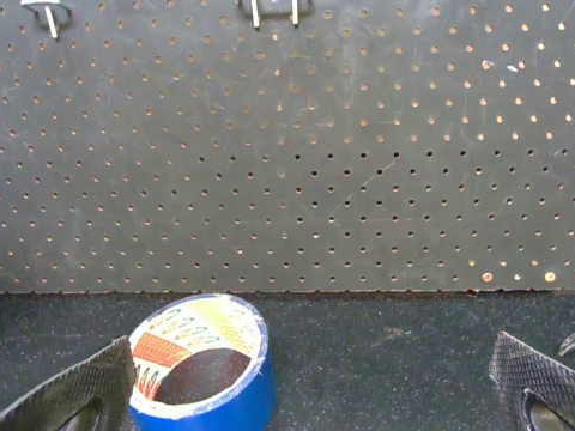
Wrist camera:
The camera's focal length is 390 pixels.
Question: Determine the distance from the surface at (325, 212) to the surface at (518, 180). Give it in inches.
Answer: 5.8 inches

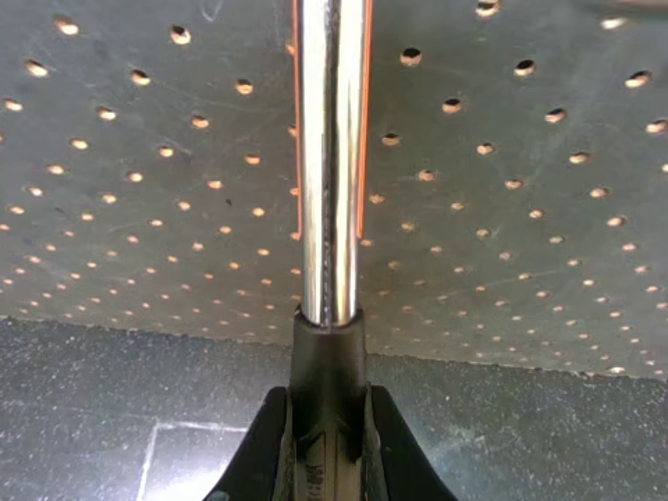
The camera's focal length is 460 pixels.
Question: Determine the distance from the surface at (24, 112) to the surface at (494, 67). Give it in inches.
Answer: 4.8 inches

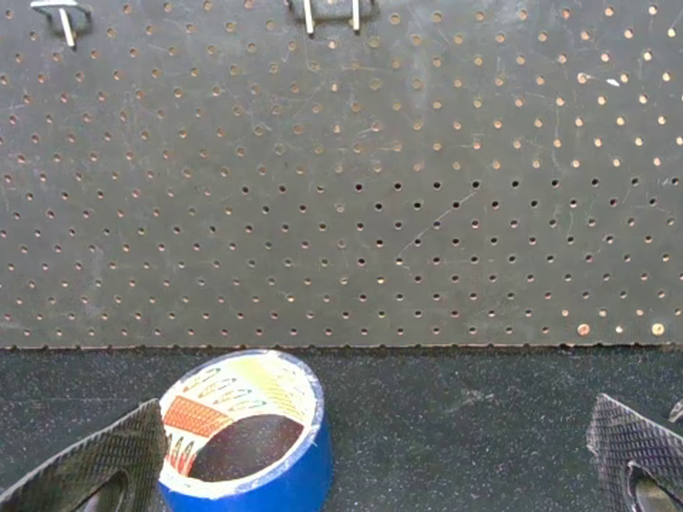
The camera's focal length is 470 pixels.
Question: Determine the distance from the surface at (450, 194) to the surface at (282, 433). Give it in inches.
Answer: 7.1 inches

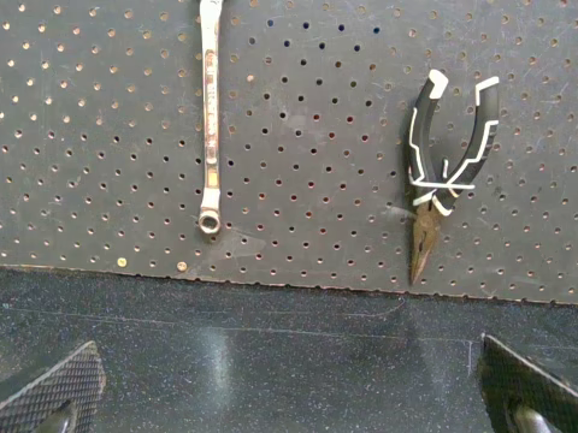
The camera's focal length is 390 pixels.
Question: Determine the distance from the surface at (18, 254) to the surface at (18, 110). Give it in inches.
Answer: 4.9 inches

